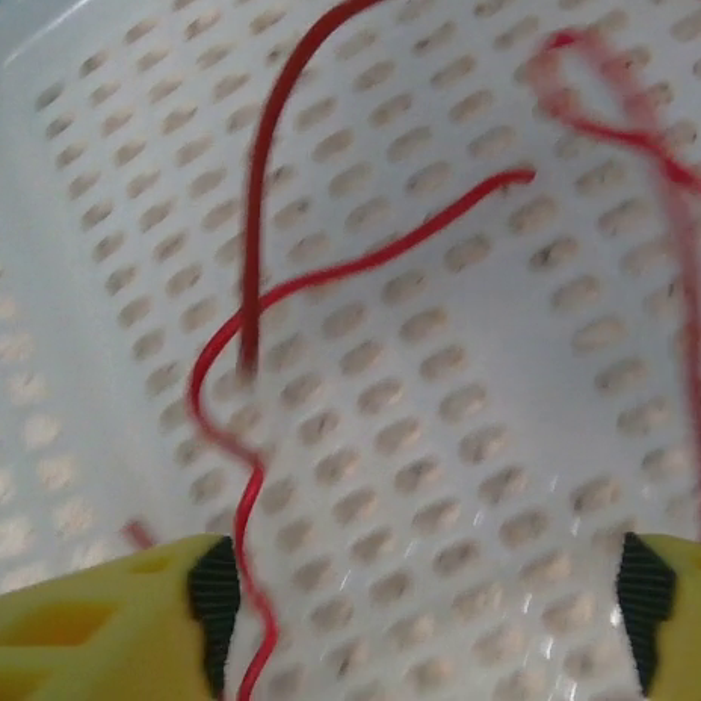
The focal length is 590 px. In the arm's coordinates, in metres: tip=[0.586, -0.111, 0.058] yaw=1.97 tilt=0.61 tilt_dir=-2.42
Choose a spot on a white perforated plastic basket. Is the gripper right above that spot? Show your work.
White perforated plastic basket: pixel (463, 410)
Going straight down, the gripper lands at: (461, 525)
Offset right in the picture ≈ 0.001 m
Offset up in the picture ≈ 0.025 m
Picture right, in the arm's axes = (cos(yaw), sin(yaw)) = (cos(1.97), sin(1.97)) = (-0.389, 0.921)
Picture up, in the arm's axes = (-sin(yaw), cos(yaw)) = (-0.921, -0.389)
Move = offset right × picture right + offset up × picture up = 0.001 × (-0.389, 0.921) + 0.025 × (-0.921, -0.389) = (-0.023, -0.009) m
New position = tip + move = (0.586, -0.111) + (-0.023, -0.009) = (0.563, -0.120) m
Length of the move = √((-0.023)² + (-0.009)²) = 0.025 m
Lined up (within 0.02 m)? 0.025 ≥ 0.02, so no
